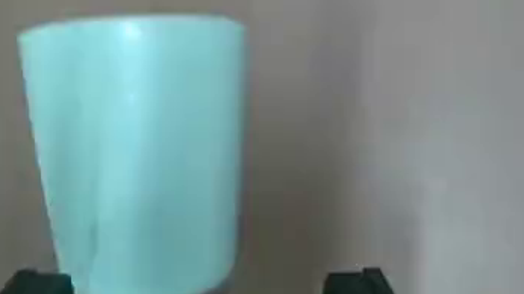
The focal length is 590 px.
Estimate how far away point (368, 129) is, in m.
0.214
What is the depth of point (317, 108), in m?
0.217
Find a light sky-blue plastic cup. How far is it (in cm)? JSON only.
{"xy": [135, 97], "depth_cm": 16.3}
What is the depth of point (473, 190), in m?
0.207
